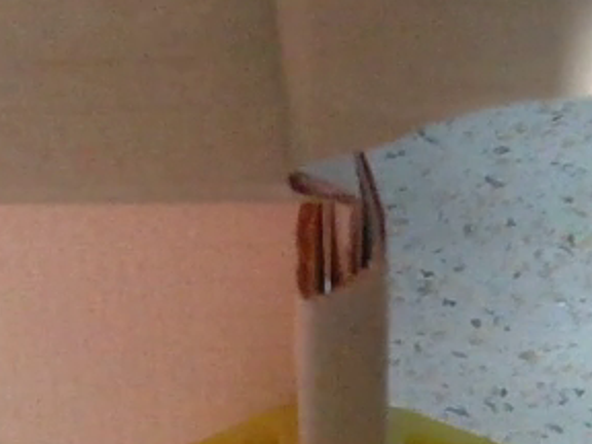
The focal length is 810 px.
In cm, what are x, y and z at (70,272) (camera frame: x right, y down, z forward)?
(-2.3, 0.5, 8.5)

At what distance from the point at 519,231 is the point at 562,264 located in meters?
0.012

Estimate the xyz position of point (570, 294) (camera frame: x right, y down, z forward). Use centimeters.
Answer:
(6.1, 1.6, 17.9)

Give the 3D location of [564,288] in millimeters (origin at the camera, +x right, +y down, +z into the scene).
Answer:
(60, 15, 179)

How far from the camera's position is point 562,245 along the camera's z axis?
0.582ft

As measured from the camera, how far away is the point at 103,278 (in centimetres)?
8.5

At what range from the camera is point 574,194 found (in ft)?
0.571

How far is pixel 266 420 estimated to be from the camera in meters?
0.087

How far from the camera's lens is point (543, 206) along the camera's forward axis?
177mm

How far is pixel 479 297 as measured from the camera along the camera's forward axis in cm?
18.7

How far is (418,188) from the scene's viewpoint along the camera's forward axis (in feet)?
0.616

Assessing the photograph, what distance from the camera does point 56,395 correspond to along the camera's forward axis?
9.0cm

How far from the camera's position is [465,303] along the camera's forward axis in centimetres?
18.9
